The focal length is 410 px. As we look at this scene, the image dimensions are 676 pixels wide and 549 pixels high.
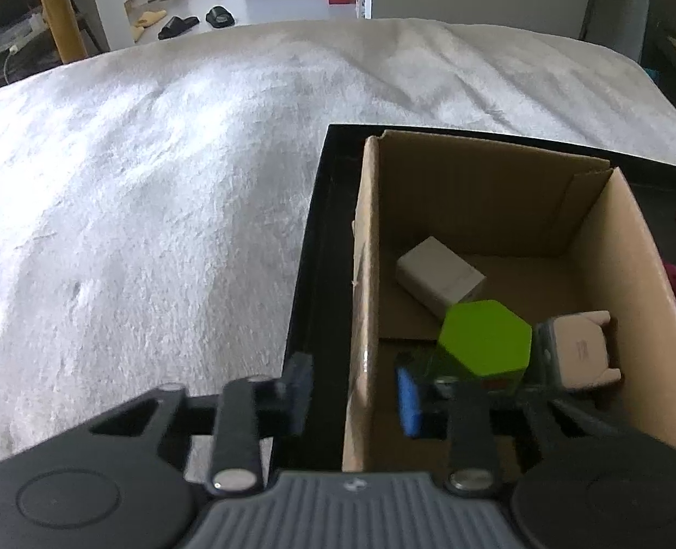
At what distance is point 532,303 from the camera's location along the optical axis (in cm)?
24.6

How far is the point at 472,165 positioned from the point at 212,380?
19.8cm

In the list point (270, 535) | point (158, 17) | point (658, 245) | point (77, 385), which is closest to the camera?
point (270, 535)

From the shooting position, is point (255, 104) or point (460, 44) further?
point (460, 44)

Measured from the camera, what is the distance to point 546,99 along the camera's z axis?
0.418m

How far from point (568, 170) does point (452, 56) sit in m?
0.366

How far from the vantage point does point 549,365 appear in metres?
0.188

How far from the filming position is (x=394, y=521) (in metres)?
0.051

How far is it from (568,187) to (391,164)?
11.2 centimetres

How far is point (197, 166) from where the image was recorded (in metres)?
0.350

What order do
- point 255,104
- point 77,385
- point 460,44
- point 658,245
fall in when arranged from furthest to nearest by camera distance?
point 460,44, point 255,104, point 658,245, point 77,385

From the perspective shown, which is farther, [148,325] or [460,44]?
[460,44]

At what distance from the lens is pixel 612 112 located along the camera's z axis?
408 mm

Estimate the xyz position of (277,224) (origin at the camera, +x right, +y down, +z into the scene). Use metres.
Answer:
(-0.045, -0.037, 0.300)

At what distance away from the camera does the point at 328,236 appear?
28.2 centimetres

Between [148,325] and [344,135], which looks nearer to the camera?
[148,325]

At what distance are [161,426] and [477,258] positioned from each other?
0.238 m

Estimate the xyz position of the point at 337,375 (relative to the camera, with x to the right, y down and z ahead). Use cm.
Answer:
(-0.1, 5.8, 22.7)

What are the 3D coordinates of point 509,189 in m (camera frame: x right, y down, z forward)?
(0.102, -0.051, 0.223)

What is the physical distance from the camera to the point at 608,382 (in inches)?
6.89

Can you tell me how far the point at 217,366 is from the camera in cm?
23.7

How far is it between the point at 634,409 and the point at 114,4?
6.755 ft

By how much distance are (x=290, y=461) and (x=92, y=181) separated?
346 mm
